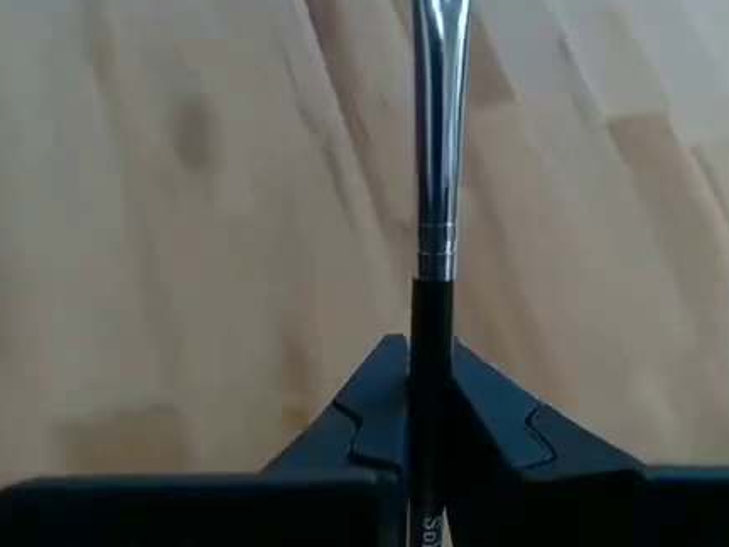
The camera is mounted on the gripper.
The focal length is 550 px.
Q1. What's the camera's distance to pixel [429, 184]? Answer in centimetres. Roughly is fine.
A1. 8 cm

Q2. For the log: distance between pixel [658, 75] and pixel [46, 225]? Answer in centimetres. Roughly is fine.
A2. 30 cm

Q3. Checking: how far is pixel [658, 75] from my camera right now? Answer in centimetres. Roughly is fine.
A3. 29 cm

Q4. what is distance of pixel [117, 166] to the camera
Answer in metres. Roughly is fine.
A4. 0.21 m

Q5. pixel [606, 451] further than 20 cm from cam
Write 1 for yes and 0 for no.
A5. 0

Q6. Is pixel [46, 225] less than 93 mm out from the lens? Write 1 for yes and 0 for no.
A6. 0

